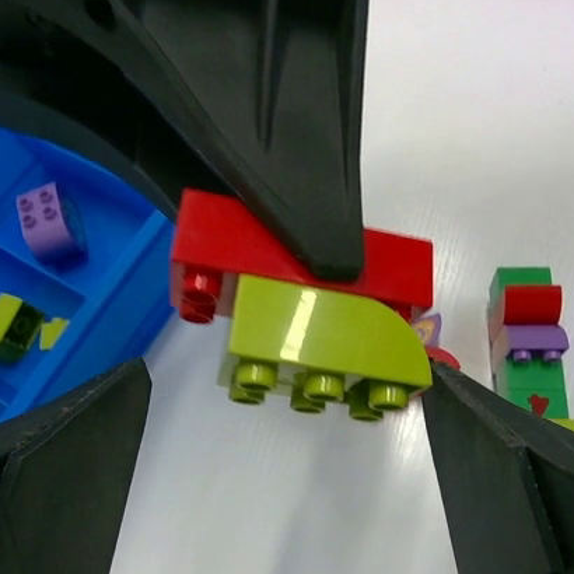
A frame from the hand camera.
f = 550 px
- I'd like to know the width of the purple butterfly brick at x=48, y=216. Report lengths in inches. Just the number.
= 1.6
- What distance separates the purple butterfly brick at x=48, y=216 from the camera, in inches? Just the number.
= 15.7
